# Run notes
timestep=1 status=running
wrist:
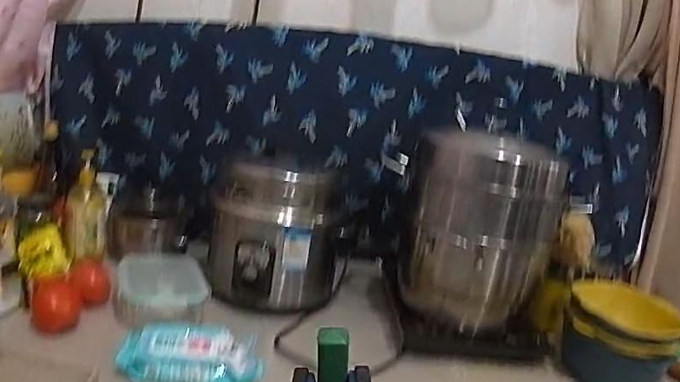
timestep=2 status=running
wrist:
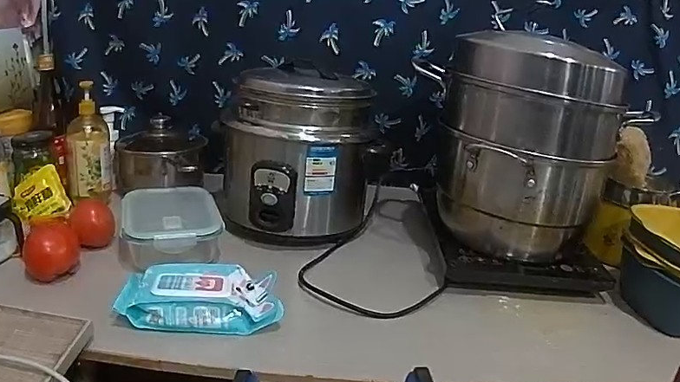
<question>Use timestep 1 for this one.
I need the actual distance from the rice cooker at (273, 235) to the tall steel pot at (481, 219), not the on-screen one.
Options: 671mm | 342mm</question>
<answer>342mm</answer>
